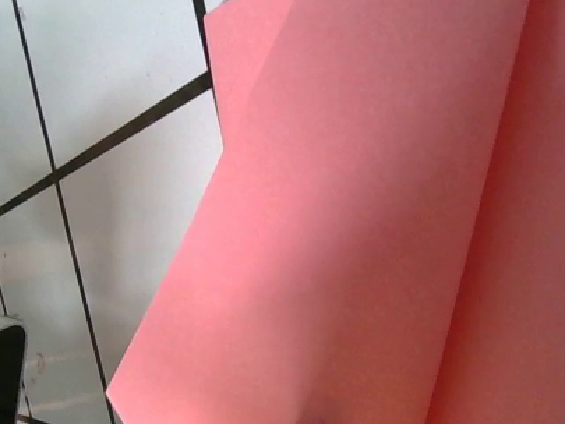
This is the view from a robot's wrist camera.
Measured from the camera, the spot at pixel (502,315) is 8.0 cm away.
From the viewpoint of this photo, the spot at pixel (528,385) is 7.9 cm away.
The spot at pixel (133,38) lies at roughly 14.6 cm from the camera.
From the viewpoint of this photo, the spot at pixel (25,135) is 21.2 cm away.
